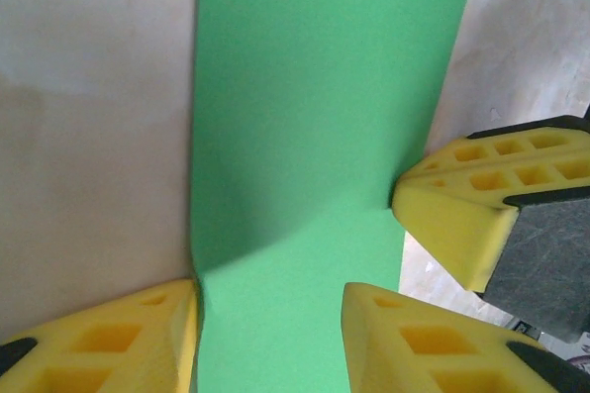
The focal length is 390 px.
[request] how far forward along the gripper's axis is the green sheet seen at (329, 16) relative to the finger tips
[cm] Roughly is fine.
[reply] Around 3 cm forward.
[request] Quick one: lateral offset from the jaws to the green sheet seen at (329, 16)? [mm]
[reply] That's 14 mm to the right.
